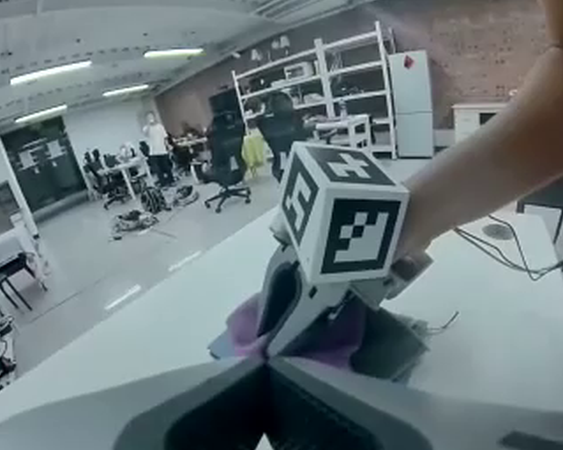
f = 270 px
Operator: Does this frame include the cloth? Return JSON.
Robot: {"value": true}
